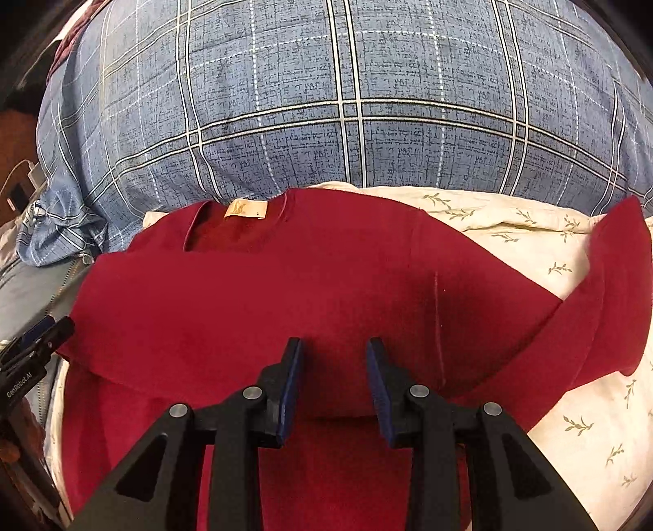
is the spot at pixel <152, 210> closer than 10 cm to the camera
no
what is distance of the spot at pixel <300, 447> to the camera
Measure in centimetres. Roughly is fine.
About 9 cm.
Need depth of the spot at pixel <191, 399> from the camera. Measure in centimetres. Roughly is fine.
That's 11 cm.
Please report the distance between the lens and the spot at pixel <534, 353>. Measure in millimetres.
About 93 mm from the camera.
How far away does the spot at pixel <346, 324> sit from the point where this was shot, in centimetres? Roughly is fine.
12 cm from the camera.
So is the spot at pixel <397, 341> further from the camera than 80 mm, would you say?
yes
